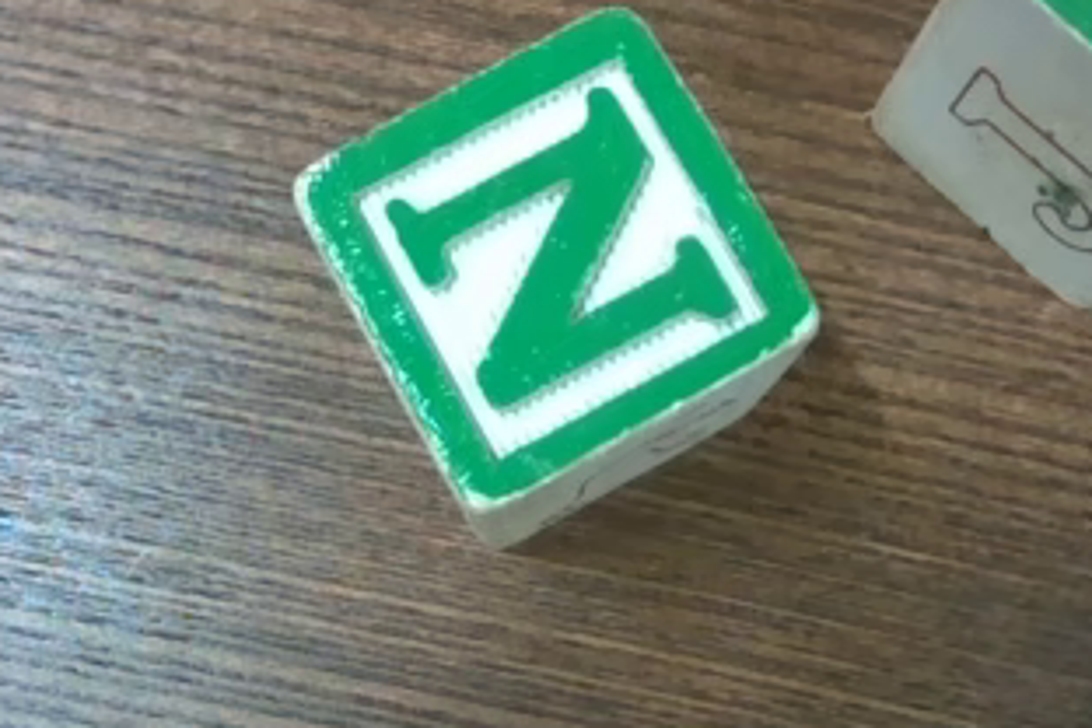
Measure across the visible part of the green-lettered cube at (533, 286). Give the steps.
Actual size: about 2.9 cm
Endpoints: (387, 368), (736, 174)
Apparent size = sqrt((736 - 387)^2 + (368 - 174)^2) = 399 px
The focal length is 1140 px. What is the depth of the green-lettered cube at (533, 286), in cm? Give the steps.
Depth = focal length * actual size / apparent size = 1140 * 2.9 / 399 = 8.3 cm
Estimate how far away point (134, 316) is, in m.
0.115
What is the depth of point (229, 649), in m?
0.111
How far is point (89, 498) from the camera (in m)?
0.113
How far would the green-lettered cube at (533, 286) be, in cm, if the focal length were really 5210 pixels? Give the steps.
Depth = focal length * actual size / apparent size = 5210 * 2.9 / 399 = 37.9 cm
